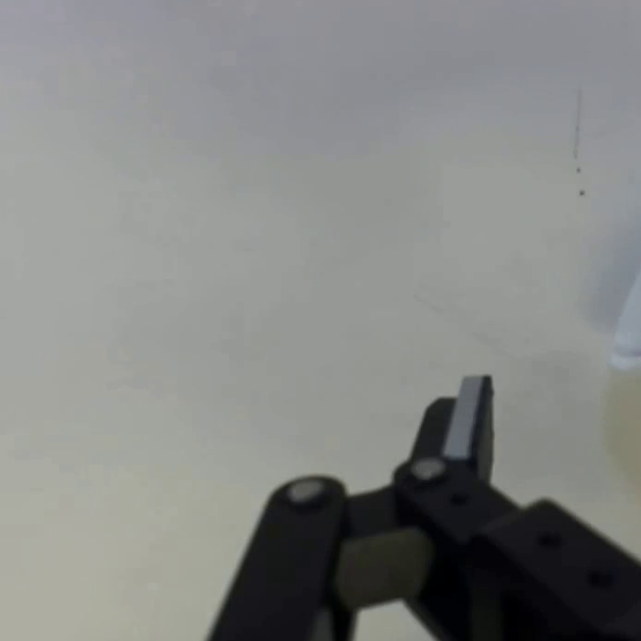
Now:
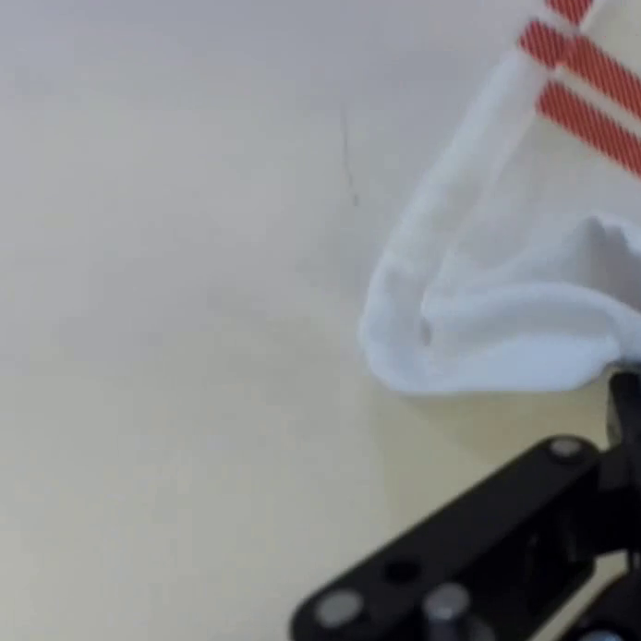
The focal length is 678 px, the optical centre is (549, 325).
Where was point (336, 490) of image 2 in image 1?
hidden
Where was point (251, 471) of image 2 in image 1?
hidden
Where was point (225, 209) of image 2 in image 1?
[439, 210]
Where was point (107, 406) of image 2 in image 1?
[304, 411]
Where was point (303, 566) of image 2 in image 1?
hidden
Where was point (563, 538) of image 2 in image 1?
on the gripper
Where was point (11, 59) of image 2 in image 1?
[246, 47]
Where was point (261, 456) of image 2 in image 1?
hidden
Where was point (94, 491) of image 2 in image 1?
hidden
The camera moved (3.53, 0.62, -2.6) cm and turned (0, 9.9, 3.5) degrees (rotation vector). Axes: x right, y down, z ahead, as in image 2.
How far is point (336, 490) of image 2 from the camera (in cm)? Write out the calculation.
Match in image 1: hidden, so can't triangulate
Estimated depth ≈ 26.3 cm
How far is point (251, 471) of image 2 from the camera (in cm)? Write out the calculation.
Match in image 1: hidden, so can't triangulate
Estimated depth ≈ 25.2 cm
